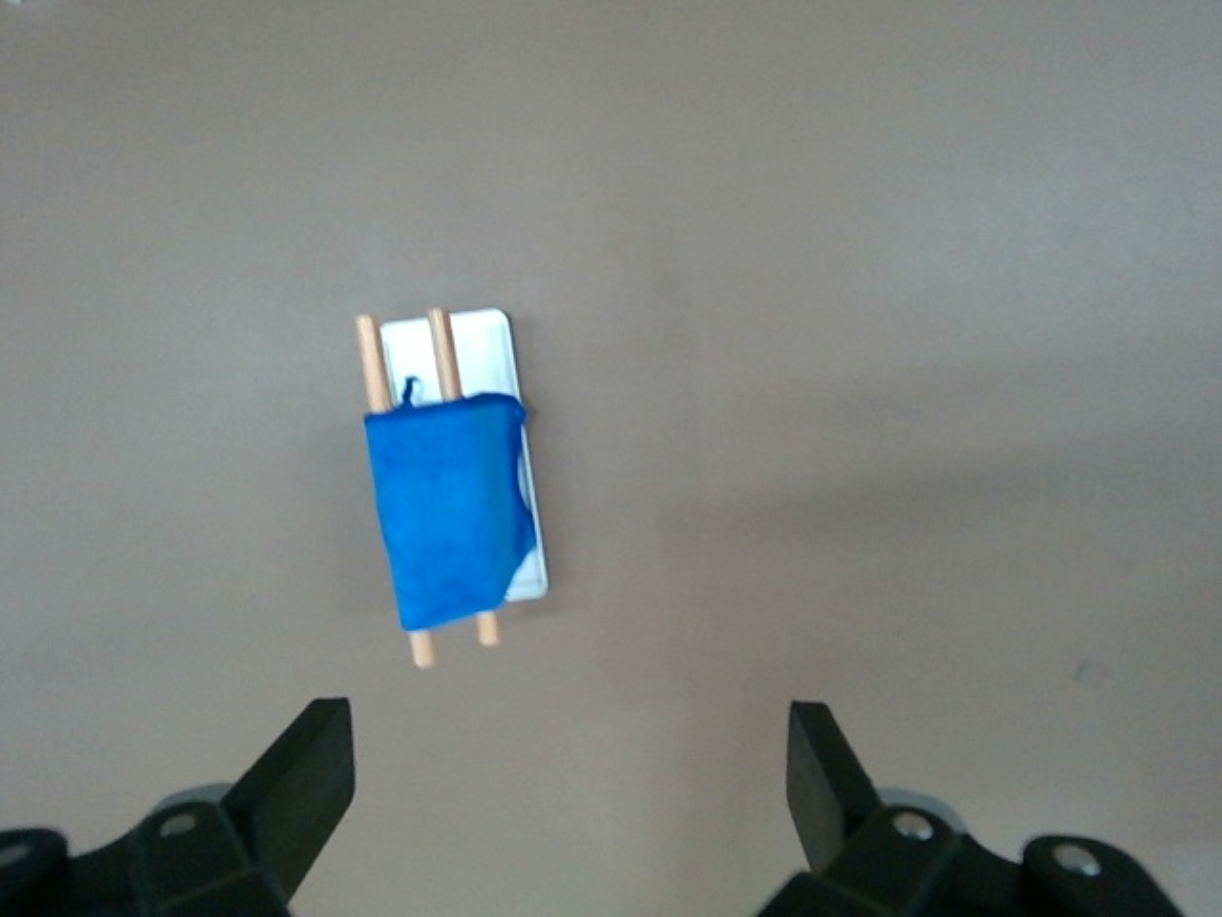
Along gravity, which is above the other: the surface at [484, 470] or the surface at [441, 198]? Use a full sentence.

The one that's higher is the surface at [484, 470].

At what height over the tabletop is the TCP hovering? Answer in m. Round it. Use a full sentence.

The fingertips are 0.46 m off the tabletop.

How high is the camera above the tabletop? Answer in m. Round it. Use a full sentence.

The camera is 0.61 m above the tabletop.

